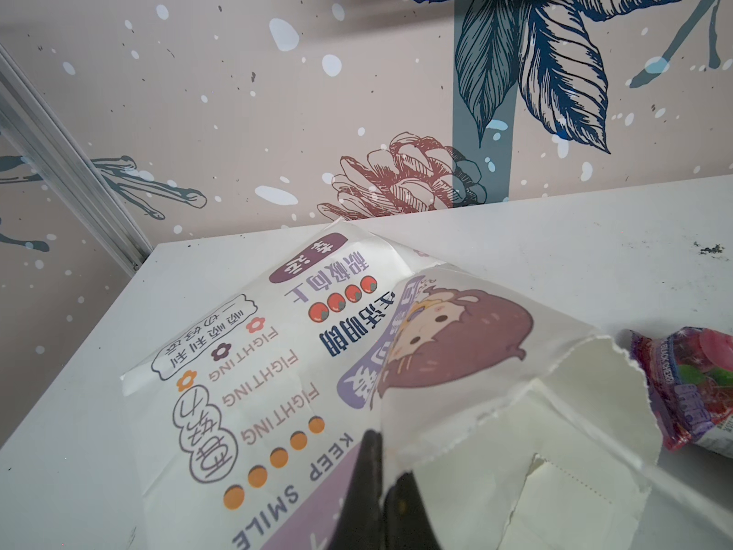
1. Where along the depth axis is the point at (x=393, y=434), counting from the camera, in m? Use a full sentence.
The distance from the camera to the point at (x=393, y=434) is 0.09 m.
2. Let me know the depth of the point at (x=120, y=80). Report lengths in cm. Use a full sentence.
From the lens, the point at (x=120, y=80) is about 40 cm away.
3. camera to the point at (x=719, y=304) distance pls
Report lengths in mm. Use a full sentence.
From the lens, the point at (x=719, y=304) is about 296 mm away.
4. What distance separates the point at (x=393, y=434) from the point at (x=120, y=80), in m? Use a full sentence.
A straight line from the point at (x=393, y=434) to the point at (x=120, y=80) would be 0.52 m long.
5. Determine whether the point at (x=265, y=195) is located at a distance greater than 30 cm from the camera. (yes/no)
Yes.
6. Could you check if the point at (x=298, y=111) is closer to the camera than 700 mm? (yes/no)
Yes.
